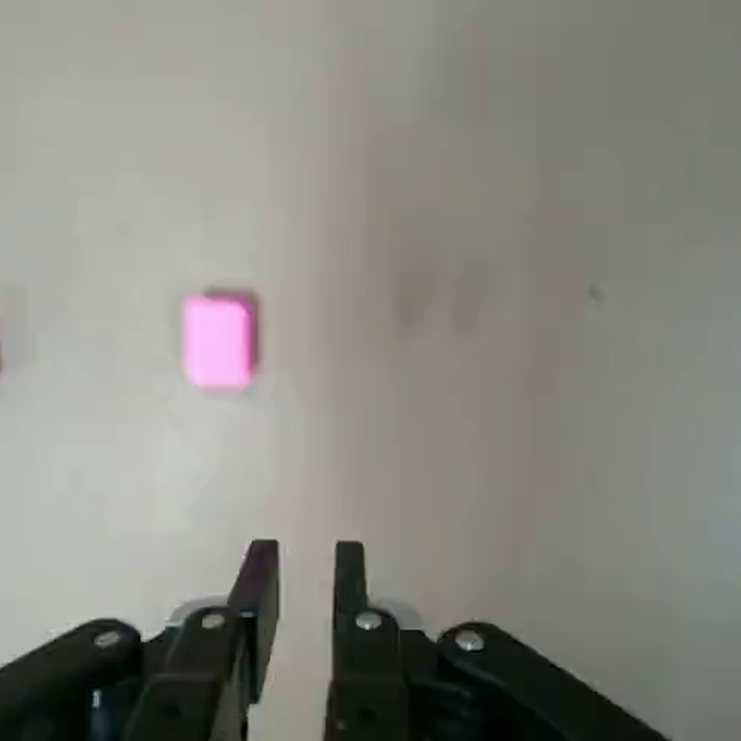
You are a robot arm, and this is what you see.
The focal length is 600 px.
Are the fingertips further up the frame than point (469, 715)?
Yes

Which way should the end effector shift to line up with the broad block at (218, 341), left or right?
Left

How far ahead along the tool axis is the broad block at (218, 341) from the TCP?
8.5 centimeters

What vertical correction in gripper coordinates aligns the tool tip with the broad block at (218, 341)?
Up 5.5 centimeters

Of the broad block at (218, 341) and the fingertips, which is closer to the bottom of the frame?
The fingertips

